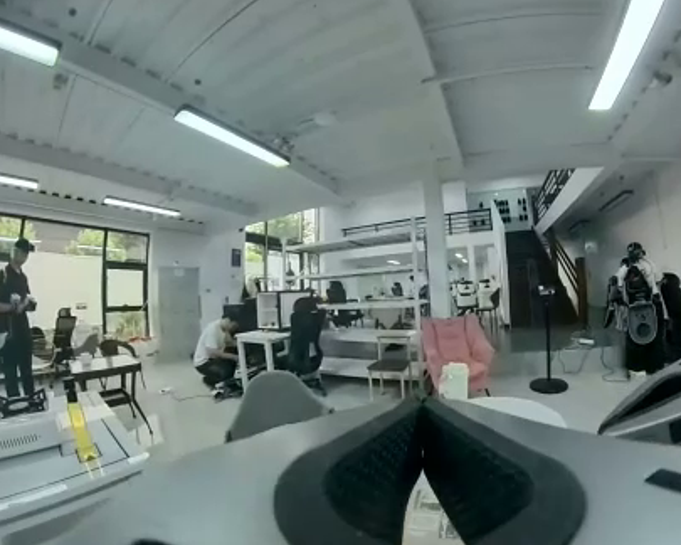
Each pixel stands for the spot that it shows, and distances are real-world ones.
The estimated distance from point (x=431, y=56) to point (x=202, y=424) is 12.1 ft.
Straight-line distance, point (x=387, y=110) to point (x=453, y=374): 7.7 ft.
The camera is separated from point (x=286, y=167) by 10.1 ft.
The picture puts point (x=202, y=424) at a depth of 7.6 ft.
